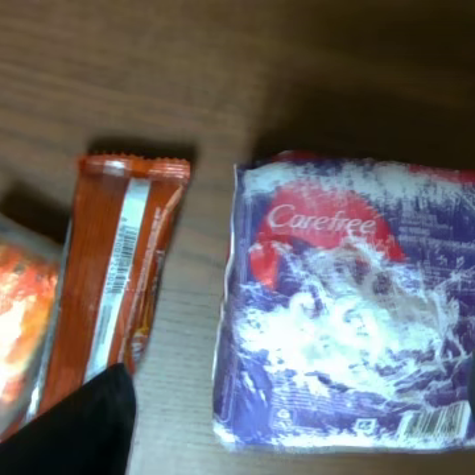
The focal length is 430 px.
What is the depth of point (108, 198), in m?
0.190
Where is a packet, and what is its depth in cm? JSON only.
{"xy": [381, 244], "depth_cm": 16.0}
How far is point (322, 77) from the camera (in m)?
0.211
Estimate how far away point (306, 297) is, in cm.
16.1
